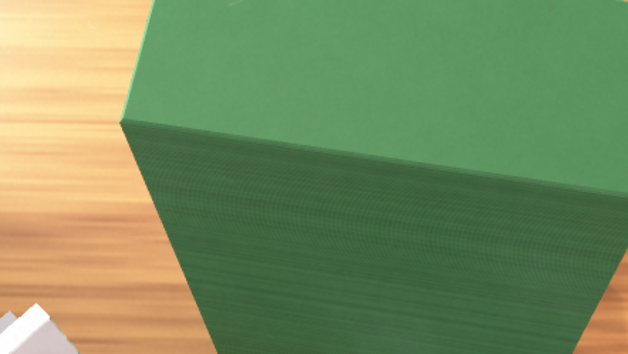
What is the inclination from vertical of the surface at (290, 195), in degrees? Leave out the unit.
0

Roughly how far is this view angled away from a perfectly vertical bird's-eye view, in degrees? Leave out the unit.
25

